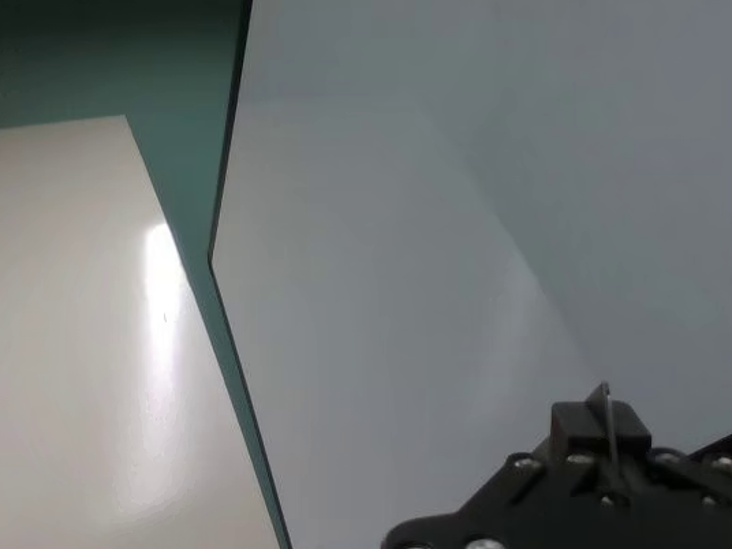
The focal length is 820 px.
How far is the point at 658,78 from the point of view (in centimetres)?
25.8

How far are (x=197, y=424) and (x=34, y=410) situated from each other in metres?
0.254

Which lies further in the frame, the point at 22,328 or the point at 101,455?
the point at 22,328

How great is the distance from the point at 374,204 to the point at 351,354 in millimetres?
132

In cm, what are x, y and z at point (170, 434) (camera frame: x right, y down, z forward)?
(-32.0, 26.2, 135.8)

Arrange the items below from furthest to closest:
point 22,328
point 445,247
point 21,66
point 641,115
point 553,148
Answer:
point 21,66 > point 22,328 > point 445,247 > point 553,148 > point 641,115

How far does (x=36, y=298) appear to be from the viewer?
1494 millimetres

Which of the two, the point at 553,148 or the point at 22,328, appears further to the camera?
the point at 22,328

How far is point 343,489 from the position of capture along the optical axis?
65.5cm

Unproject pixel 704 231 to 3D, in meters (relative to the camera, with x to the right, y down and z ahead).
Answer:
(0.103, -0.013, 0.251)

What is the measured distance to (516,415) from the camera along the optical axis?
376 mm

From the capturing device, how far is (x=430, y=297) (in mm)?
439

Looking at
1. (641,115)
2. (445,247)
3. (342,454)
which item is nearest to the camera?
(641,115)

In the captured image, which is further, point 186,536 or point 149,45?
point 149,45

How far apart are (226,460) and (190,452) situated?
2.30 inches

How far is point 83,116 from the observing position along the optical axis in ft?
6.294

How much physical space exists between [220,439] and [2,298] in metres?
0.473

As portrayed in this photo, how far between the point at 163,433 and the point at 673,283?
120.0 centimetres

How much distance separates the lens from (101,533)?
122.5 centimetres

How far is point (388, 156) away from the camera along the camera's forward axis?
1.507 feet

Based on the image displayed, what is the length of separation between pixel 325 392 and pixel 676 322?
1.355 ft

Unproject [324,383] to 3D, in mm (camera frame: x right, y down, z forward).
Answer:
(-33, 86, 651)

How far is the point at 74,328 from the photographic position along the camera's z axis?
146.5cm
